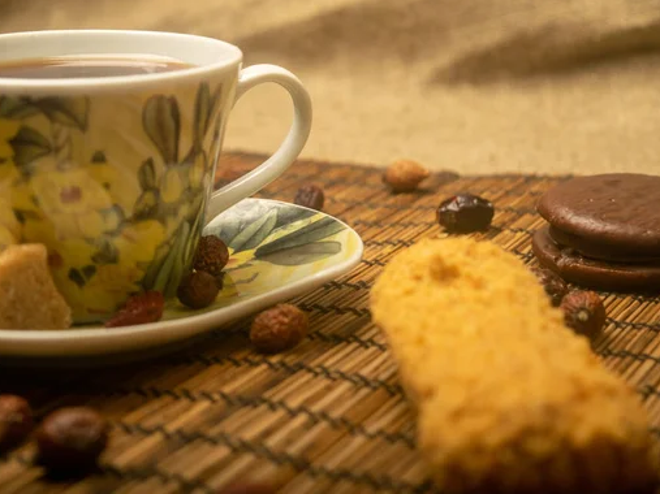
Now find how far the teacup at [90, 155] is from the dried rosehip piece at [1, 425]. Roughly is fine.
3 inches.
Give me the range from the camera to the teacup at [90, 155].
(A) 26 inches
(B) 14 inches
B
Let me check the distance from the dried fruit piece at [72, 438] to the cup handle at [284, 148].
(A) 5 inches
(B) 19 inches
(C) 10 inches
A
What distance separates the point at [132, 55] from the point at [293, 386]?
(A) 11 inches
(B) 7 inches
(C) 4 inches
C
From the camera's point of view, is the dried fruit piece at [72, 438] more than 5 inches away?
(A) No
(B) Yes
B
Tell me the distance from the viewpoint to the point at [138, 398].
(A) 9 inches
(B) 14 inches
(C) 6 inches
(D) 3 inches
B
